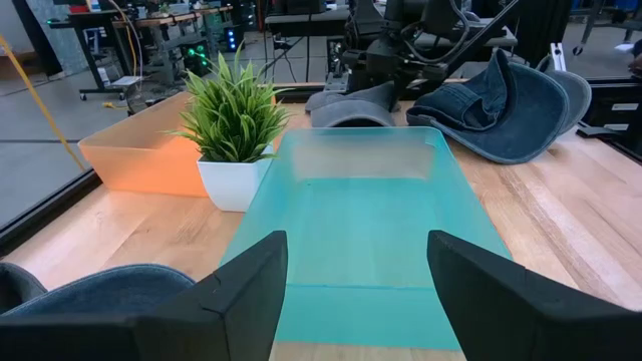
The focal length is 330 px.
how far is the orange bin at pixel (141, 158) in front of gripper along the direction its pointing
10.8 in.
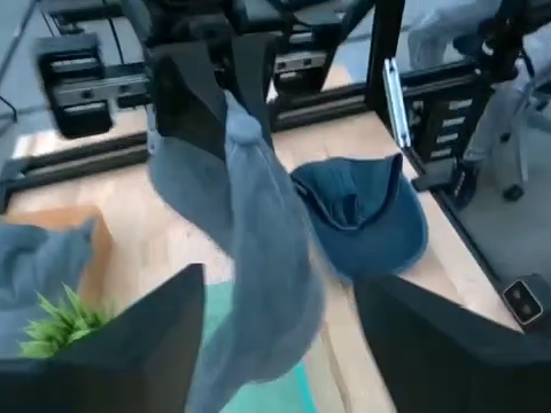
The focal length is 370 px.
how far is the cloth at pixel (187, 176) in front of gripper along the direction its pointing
4.5 in.
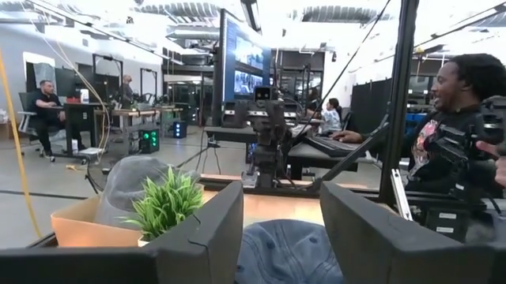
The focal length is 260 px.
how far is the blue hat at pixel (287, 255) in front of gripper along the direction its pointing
5.3 in.
